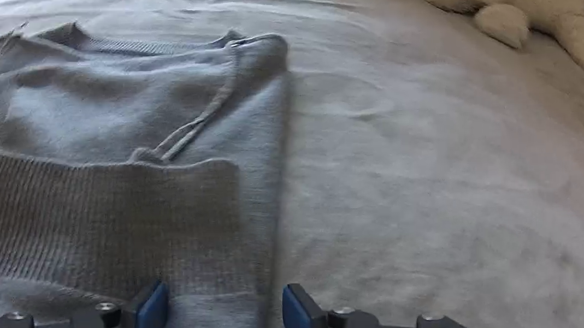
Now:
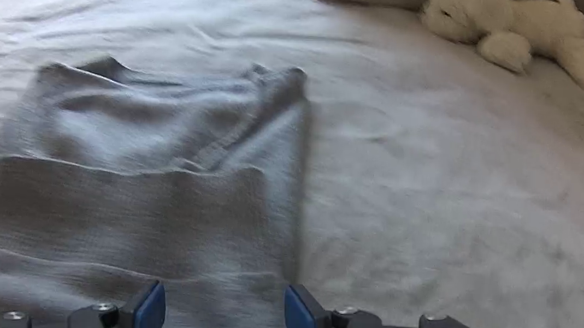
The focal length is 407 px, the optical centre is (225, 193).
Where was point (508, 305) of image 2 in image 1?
[511, 318]
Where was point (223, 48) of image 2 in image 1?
[198, 12]
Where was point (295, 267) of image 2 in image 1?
[272, 276]
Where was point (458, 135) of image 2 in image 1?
[455, 115]
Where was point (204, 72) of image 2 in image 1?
[176, 40]
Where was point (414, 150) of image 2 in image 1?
[408, 132]
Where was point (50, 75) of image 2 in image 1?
[8, 47]
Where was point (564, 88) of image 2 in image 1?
[563, 67]
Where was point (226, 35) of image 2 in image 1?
out of view
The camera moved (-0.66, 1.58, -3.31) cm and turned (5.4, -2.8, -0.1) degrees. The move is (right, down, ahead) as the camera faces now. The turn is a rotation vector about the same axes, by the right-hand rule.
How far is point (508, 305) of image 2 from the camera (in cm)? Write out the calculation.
Match in image 1: (511, 318)
Lens distortion: too large to triangulate
Depth by eye ≈ 18.0 cm
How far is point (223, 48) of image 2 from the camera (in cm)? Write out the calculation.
Match in image 1: (198, 12)
Lens distortion: too large to triangulate
Depth by eye ≈ 45.9 cm
